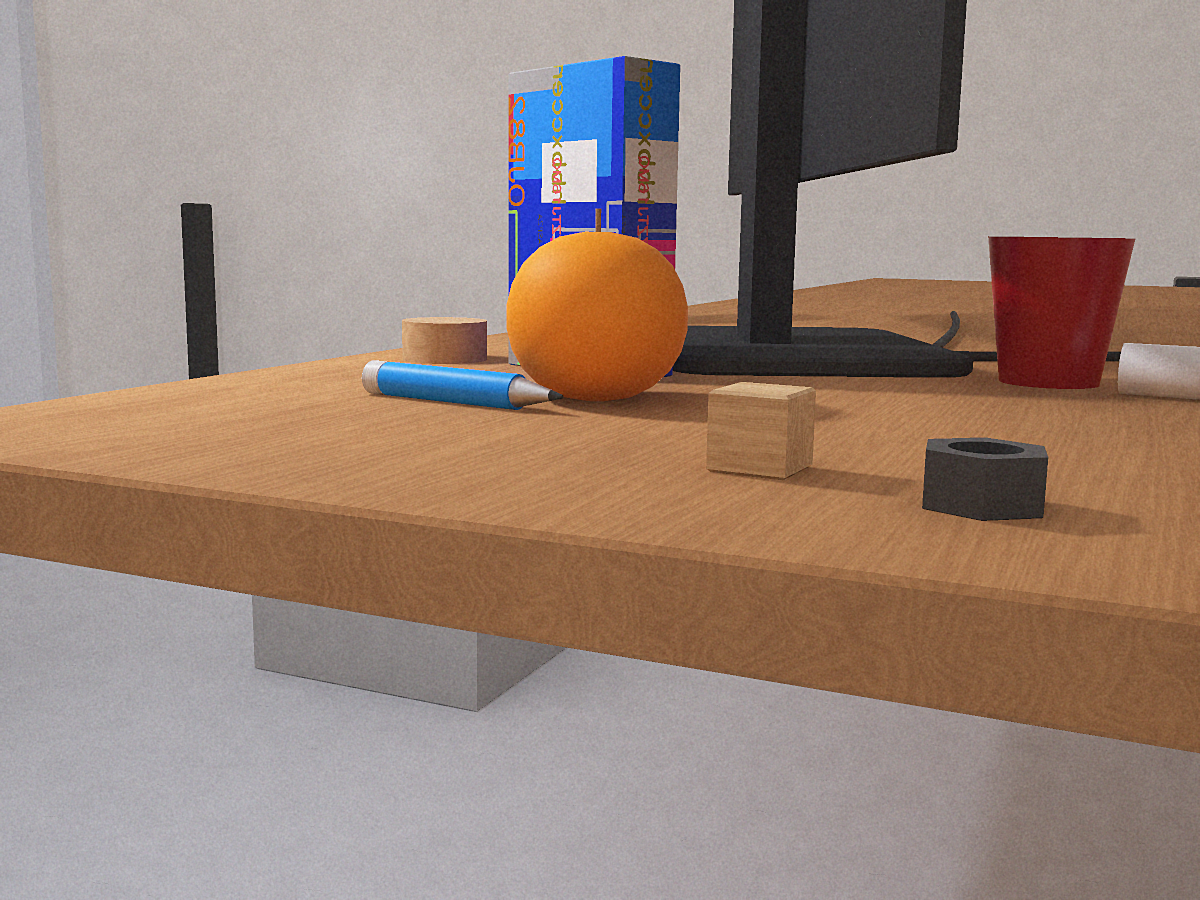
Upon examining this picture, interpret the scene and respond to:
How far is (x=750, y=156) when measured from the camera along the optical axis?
0.727 m

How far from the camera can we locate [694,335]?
774mm

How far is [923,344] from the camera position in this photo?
73.4cm

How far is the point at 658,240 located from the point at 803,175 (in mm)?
132

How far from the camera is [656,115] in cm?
60.2

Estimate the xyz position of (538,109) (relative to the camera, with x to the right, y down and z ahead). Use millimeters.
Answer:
(-33, -181, 637)

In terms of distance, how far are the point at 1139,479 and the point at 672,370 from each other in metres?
0.291

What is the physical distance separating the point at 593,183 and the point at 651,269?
119 mm

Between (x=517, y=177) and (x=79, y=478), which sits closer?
(x=79, y=478)

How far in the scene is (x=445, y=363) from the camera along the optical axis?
680mm

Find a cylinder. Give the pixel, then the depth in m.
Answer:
(444,340), 0.678 m

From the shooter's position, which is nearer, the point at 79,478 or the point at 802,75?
the point at 79,478

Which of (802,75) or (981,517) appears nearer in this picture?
(981,517)

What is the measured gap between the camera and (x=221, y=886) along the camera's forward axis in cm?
130.5

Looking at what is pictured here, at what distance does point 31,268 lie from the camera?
251.3 cm

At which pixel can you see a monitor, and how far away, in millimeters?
(818, 125), 659 millimeters

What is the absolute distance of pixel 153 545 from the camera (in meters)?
0.359

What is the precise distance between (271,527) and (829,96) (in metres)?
0.418

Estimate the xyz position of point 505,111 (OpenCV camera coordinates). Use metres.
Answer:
(-0.253, -0.906, 3.213)
